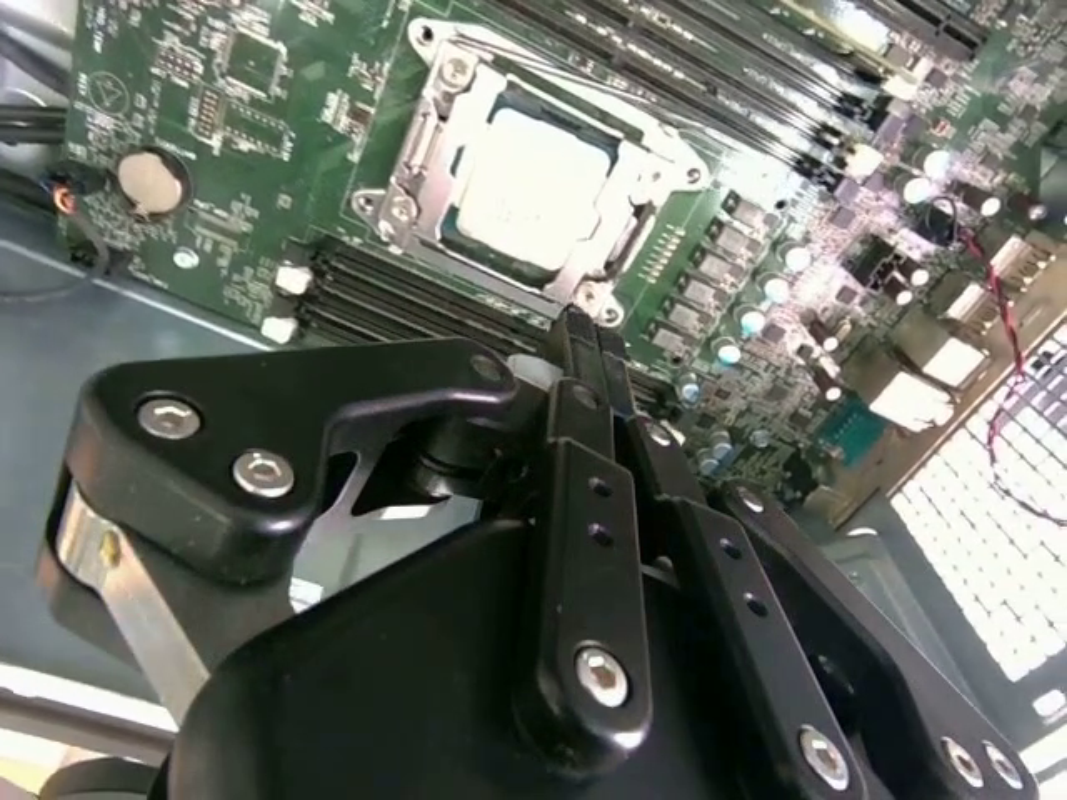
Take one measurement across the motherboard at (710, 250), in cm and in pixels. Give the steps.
True size: about 31.7 cm
Edge pixels: (119, 250), (1054, 250)
Size in pixels = 1054 - 119 = 935 px
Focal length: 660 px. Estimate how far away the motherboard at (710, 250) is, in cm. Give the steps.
Depth = focal length * true size / size in pixels = 660 * 31.7 / 935 = 22.4 cm
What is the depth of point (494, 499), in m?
0.11
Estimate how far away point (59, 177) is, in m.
0.20
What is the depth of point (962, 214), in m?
0.22
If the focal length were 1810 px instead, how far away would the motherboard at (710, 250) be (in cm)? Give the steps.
Depth = focal length * true size / size in pixels = 1810 * 31.7 / 935 = 61.4 cm
